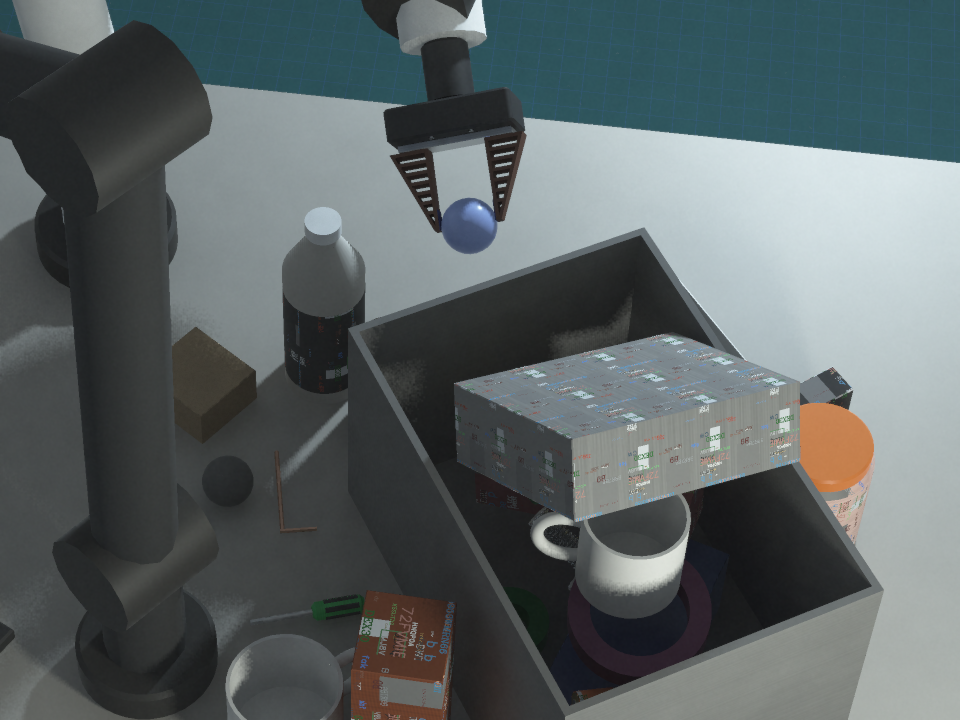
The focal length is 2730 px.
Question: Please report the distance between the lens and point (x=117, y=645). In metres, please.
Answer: 2.12

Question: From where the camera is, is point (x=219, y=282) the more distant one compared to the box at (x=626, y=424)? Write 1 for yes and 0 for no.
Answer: 1

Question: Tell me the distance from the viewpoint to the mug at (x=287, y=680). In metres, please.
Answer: 2.17

